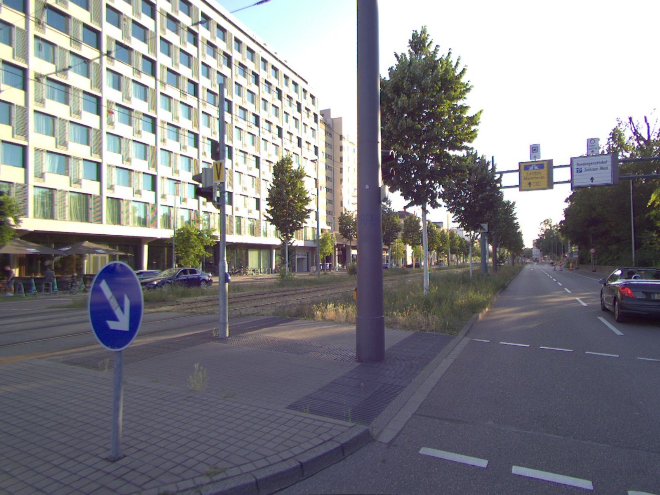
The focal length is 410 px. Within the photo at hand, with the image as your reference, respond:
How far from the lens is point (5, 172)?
30.8 metres

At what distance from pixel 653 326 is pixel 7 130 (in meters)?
39.2

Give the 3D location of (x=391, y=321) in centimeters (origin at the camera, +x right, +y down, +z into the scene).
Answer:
(148, 170, 967)

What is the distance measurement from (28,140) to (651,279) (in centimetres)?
3890

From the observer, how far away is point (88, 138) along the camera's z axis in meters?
36.4

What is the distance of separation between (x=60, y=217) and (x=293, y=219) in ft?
69.5

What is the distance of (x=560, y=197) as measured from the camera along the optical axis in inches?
2711

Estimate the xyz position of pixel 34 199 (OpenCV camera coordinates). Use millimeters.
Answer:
(-22411, -3536, 32273)

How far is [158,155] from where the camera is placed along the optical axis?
42.6 m

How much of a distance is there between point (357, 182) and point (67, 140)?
36922 millimetres

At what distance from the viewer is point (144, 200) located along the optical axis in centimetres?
4140

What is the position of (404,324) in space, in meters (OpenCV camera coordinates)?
(1.70, 1.67, 9.14)

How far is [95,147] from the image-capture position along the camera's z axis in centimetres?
3703

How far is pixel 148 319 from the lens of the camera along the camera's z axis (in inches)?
394

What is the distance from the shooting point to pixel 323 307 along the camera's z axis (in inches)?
420

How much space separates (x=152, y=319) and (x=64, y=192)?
3059 cm

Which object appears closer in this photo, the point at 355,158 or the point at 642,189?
the point at 355,158

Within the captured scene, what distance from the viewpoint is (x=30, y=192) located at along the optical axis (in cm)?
3209

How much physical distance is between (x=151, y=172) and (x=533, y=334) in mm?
41604

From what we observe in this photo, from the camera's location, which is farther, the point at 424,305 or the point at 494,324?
the point at 424,305

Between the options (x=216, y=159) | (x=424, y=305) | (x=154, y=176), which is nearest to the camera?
(x=216, y=159)

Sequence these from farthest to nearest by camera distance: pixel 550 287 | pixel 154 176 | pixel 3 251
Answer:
pixel 154 176 → pixel 3 251 → pixel 550 287
